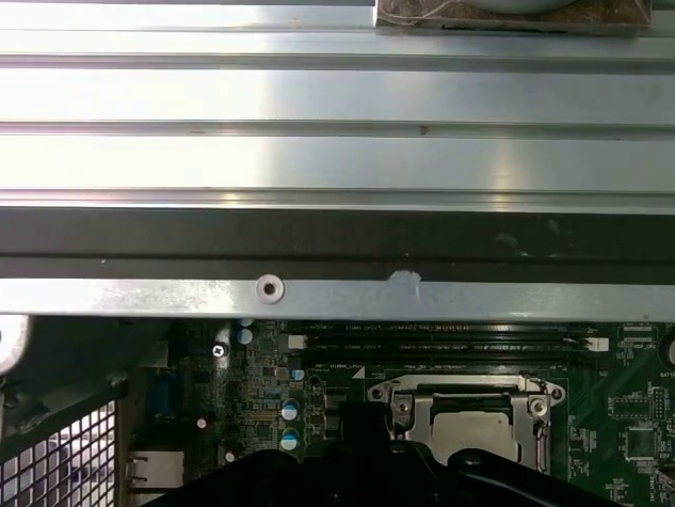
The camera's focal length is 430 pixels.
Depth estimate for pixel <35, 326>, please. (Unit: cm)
Measured from the camera, pixel <35, 326> is 7.6 cm away.

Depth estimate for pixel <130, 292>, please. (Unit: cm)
Measured from the camera, pixel <130, 292> is 7.2 cm away.

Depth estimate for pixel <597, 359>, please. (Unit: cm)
Measured from the camera, pixel <597, 359> is 22.0 cm away.

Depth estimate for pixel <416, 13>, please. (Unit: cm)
Measured from the camera, pixel <416, 13> is 24.2 cm away.

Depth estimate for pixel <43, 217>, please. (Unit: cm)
Measured from the camera, pixel <43, 217> is 7.1 cm away.

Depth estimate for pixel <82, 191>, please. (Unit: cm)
Measured from the camera, pixel <82, 191> is 25.0 cm away.

